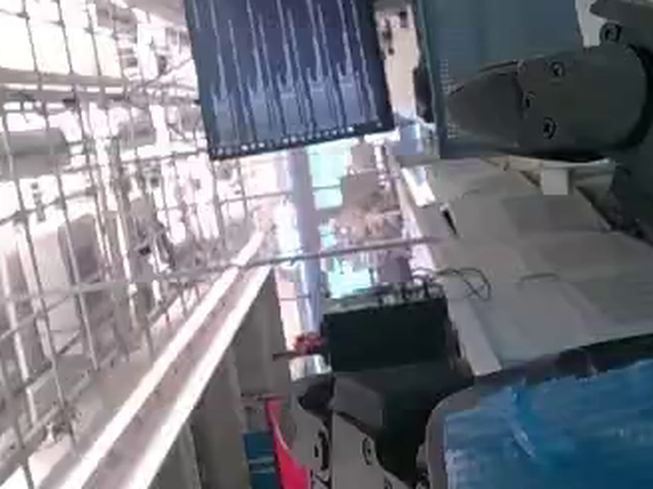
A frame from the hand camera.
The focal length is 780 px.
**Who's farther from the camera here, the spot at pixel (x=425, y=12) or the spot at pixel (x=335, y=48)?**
Looks like the spot at pixel (x=335, y=48).

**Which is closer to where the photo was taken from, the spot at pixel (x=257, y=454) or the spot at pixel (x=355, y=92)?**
Looks like the spot at pixel (x=355, y=92).

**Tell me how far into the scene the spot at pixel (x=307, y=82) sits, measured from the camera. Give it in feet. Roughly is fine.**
Close to 5ft.

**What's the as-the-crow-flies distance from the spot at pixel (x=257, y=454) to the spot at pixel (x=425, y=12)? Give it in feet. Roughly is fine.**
approx 13ft

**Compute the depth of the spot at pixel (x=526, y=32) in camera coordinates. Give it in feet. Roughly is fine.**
Maybe 4ft.

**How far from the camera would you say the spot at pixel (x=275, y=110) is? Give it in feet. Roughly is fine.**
5ft, roughly.

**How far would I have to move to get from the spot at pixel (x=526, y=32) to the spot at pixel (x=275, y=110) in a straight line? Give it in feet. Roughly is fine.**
2ft or so.

